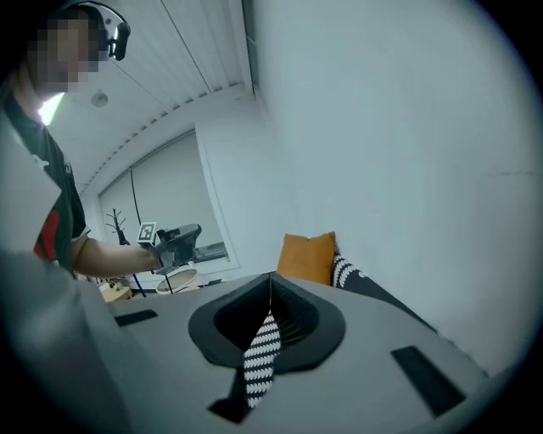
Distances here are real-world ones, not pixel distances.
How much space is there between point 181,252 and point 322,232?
0.815 metres

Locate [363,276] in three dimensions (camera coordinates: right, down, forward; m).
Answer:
(0.378, 0.257, 0.439)

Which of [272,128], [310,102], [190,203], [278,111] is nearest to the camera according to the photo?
[310,102]

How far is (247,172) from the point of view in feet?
5.104

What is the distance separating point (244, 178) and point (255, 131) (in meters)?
0.640

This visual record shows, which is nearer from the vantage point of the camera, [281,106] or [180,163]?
[281,106]

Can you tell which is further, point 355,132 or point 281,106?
point 281,106

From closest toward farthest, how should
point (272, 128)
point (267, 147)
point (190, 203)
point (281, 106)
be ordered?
1. point (281, 106)
2. point (272, 128)
3. point (267, 147)
4. point (190, 203)

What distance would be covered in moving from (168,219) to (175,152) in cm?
109.0

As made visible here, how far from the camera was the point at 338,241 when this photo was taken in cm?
65.8

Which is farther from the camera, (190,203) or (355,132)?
(190,203)

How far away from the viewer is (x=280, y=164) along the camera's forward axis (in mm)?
1542

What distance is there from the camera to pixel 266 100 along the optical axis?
117.6 centimetres

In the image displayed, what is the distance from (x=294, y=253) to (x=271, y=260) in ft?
3.338

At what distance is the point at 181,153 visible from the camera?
1.642 m

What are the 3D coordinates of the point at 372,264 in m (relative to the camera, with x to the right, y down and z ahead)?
(0.381, 0.188, 0.403)

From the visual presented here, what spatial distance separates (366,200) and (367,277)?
31.9 centimetres

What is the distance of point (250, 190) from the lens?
5.194 ft

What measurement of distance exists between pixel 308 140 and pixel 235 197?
3.866 ft

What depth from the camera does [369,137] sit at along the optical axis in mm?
275

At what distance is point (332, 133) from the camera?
1.418 feet

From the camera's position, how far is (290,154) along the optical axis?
105.8cm

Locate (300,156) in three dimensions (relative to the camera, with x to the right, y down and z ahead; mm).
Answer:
(198, -416, 849)
